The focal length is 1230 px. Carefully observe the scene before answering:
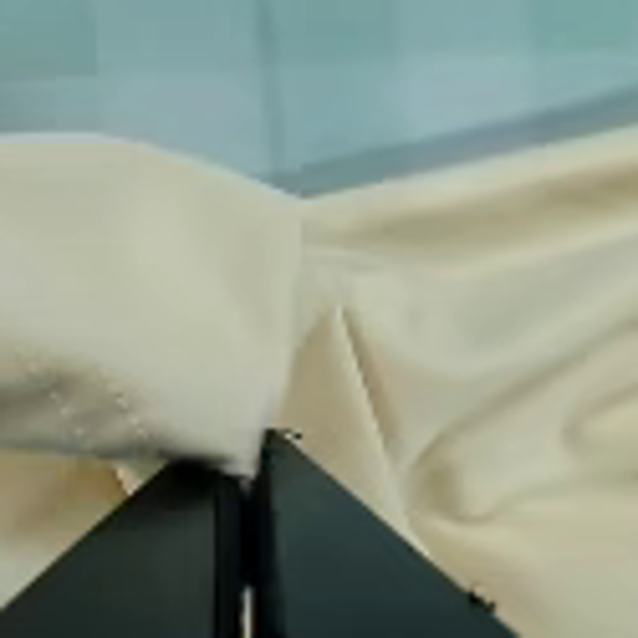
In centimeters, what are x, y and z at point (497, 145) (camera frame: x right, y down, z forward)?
(4.6, -4.5, 31.8)

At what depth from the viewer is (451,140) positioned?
311 millimetres

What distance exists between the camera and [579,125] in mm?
330

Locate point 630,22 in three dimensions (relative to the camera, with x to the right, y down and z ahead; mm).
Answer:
(85, -81, 337)

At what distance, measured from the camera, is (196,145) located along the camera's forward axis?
27.8cm

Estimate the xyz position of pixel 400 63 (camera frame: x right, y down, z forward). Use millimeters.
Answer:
(20, -63, 303)

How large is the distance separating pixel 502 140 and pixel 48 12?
0.122 m

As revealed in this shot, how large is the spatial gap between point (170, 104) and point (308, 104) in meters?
0.035

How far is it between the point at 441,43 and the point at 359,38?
0.024 metres

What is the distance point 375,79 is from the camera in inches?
11.80

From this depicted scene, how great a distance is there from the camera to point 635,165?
320 mm

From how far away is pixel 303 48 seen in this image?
0.953 ft

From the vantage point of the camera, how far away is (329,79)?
29.4 cm

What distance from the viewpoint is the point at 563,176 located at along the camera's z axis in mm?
311

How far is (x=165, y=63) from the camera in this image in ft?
0.900

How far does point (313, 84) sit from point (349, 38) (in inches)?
0.60

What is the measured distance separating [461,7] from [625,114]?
59mm
